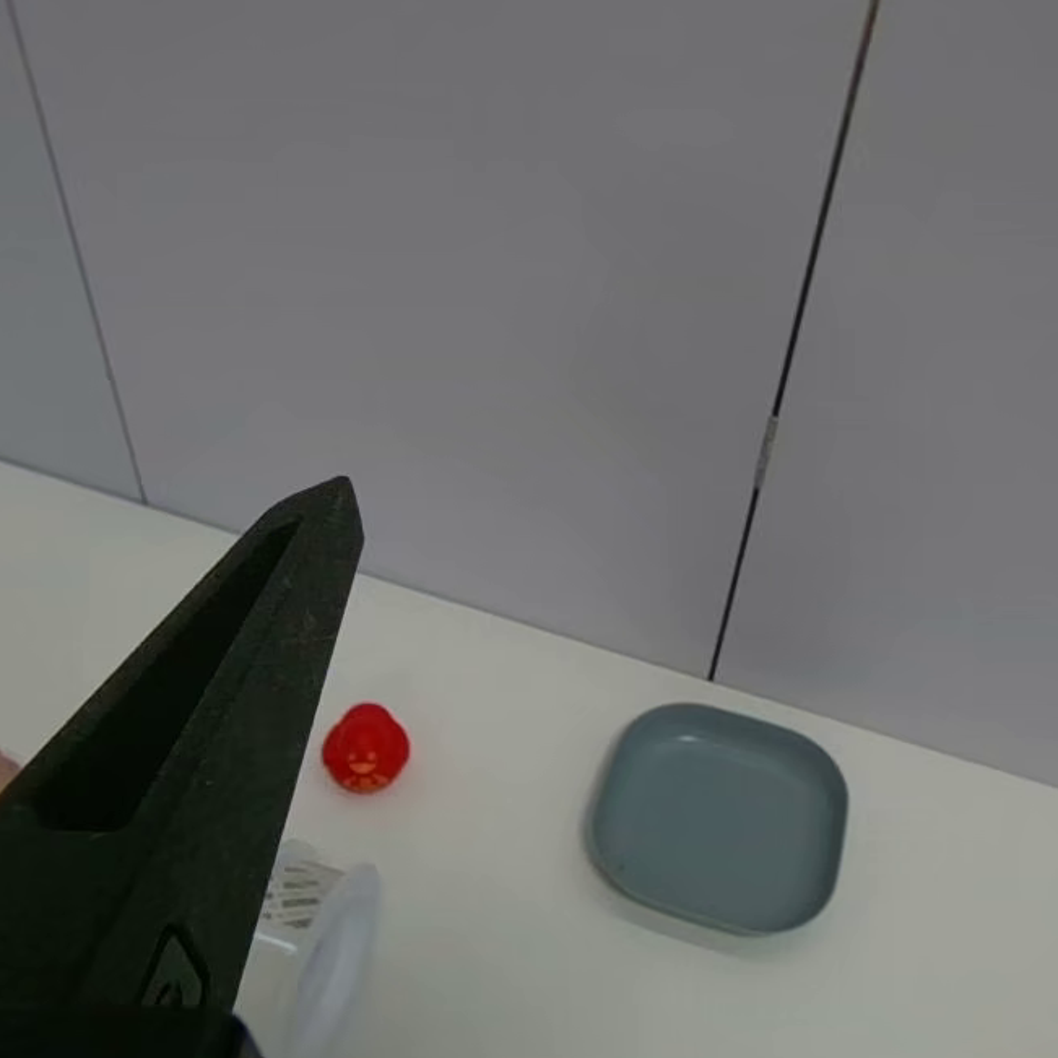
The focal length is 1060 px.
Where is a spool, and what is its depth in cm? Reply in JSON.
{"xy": [319, 948], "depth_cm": 43.2}
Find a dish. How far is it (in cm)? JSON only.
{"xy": [719, 818], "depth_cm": 60.1}
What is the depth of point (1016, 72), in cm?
40.8
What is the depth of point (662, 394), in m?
0.552
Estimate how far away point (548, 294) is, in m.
0.533
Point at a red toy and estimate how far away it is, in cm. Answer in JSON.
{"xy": [366, 746], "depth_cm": 57.2}
